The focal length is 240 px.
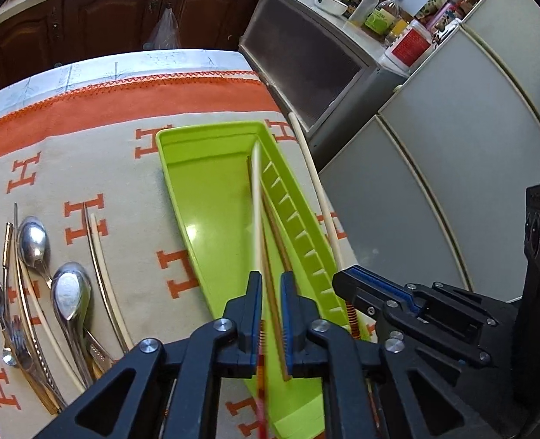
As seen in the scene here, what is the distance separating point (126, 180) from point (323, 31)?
0.63 metres

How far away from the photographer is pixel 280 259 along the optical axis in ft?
0.77

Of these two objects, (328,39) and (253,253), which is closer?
(253,253)

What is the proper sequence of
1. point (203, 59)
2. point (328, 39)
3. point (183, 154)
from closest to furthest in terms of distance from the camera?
point (183, 154)
point (203, 59)
point (328, 39)

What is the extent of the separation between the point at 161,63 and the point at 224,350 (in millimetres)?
408

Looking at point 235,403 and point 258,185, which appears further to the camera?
point 258,185

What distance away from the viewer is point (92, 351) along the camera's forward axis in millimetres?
130

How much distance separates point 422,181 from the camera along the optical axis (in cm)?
46.1

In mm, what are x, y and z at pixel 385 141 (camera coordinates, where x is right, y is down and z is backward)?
(278, -186, -505)

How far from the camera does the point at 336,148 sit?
70.1 centimetres

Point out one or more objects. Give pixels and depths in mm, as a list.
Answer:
- lime green tray (206, 204): 229 mm
- blurred cream chopstick (257, 204): 234 mm

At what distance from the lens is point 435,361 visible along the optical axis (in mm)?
66

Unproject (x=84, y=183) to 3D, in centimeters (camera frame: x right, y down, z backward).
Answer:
(-18.6, -3.6, -18.5)

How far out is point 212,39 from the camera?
0.76 m

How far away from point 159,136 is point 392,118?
506 mm

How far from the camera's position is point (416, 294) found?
0.13 metres

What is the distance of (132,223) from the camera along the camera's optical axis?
0.635ft

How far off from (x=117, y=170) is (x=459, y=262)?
641 millimetres
